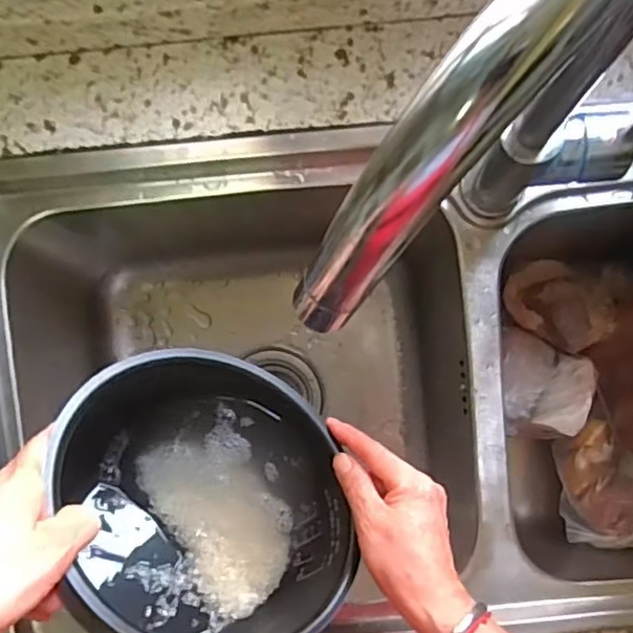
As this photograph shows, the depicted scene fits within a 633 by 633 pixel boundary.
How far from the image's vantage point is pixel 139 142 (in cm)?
52.6

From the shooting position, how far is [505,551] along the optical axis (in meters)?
0.49

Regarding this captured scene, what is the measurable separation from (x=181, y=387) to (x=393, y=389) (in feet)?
0.89

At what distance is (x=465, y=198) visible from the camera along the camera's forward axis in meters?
0.52

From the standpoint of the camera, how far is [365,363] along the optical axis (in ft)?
2.31

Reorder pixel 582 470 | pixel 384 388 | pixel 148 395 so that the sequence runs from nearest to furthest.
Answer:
pixel 148 395
pixel 582 470
pixel 384 388

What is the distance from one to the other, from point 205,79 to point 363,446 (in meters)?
0.30

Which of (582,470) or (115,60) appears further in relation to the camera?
(582,470)

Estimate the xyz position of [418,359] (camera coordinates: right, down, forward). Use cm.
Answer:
(10.9, 5.1, 68.4)

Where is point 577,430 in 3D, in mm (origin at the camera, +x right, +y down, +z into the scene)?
(257, 115, 620)

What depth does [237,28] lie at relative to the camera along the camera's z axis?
0.51m

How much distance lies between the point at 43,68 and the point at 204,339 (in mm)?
286

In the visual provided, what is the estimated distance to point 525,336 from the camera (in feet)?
2.18

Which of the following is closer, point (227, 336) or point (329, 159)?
point (329, 159)

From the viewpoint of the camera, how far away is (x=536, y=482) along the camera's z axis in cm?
69.1

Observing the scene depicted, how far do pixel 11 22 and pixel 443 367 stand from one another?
0.45 meters

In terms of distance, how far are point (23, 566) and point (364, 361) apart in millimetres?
461

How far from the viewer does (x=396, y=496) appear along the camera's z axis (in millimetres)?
404

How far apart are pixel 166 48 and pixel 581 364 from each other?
458 millimetres

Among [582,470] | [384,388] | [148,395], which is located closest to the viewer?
[148,395]

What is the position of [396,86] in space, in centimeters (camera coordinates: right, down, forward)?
(6.1, -16.2, 52.3)

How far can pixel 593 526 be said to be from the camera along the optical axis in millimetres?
570
